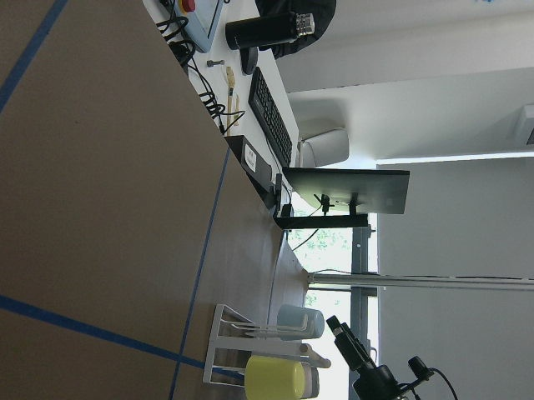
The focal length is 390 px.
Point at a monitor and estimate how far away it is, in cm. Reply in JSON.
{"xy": [379, 191], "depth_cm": 106.3}
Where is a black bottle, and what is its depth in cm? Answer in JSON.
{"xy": [280, 28], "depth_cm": 97.6}
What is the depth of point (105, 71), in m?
0.441
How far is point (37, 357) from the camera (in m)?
0.352
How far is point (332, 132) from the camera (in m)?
2.412
